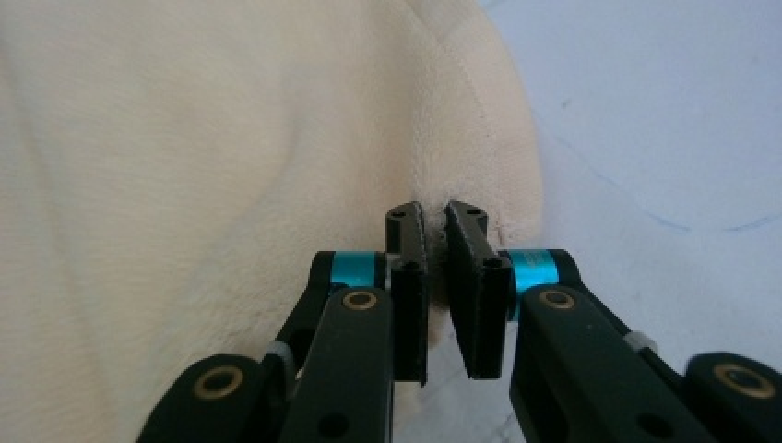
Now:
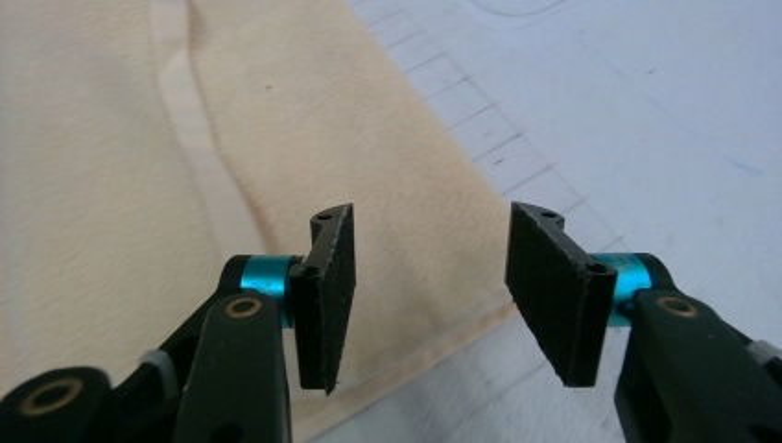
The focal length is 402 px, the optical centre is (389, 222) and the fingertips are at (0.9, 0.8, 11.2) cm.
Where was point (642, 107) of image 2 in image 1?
[554, 151]
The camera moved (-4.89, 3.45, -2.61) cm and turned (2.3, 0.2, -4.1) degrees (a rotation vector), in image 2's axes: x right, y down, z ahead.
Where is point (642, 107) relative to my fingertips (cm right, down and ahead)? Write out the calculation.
Same point in image 1: (554, 151)
Lens distortion: small
Corrected for the turn = (554, 151) rotated by (-2.3, -0.2, 4.1) degrees = (555, 179)
Parallax in x = 555 - 642 = -87 px
Pixels from centre = 555 - 389 = 166 px
Depth = (focal length · move right - pixels from centre · move ahead) / parallax = (402 · (-4.89) - 166 · (-2.61)) / (-87) = (-1965.78 - (-433.26)) / (-87) = -1532.52 / (-87) = 17.6 cm
Right of the camera ≈ 11.2 cm
Down from the camera ≈ -5.1 cm
From the fingertips = (right, down, depth) - fingertips = (11.2, -5.1, 17.6) - (0.9, 0.8, 11.2) = (10.3, -5.9, 6.4) cm
Is that point where the fingertips would close? no
